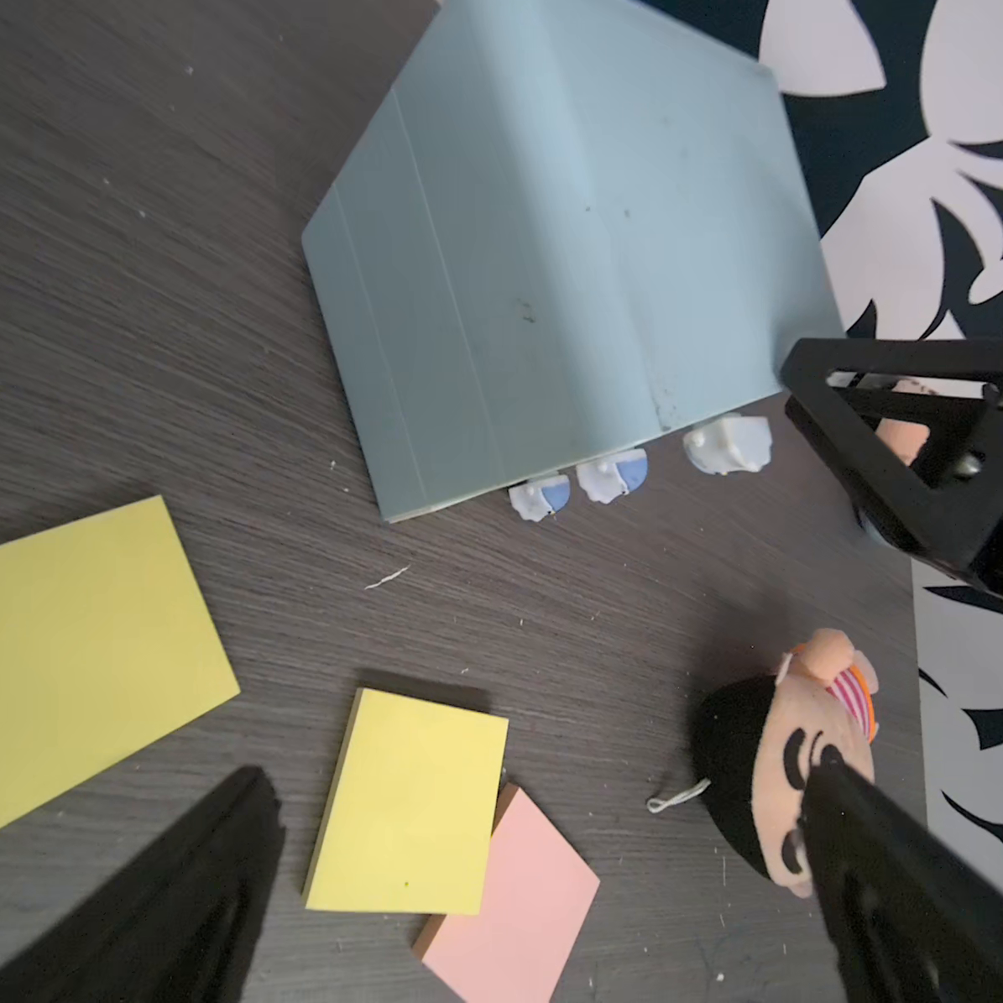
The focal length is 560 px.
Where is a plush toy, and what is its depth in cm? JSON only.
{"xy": [787, 721], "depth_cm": 33.3}
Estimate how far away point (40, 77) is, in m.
0.217
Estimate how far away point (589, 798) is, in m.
0.326
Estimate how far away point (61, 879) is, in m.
0.183
